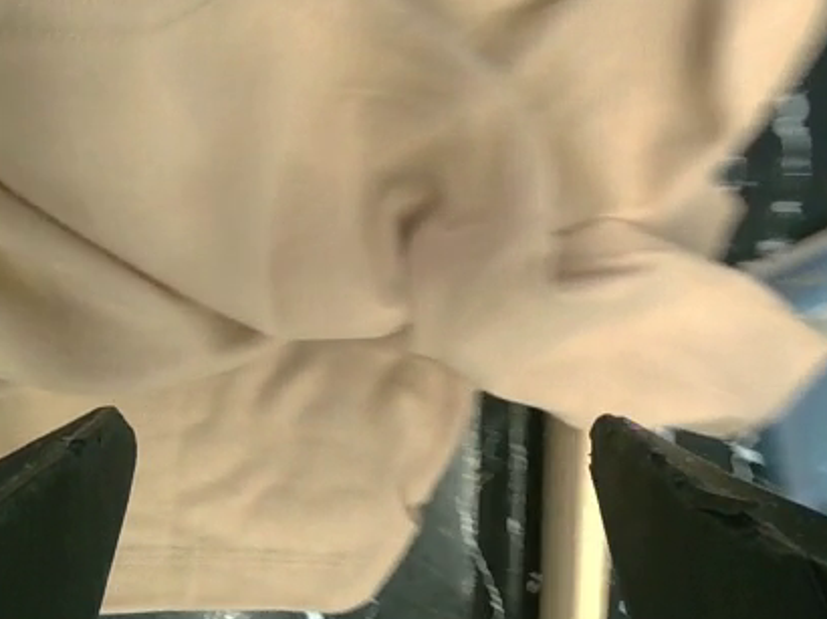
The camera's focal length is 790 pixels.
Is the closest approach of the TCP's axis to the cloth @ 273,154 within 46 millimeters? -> Yes
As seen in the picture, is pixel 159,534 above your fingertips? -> No
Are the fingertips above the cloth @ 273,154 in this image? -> No
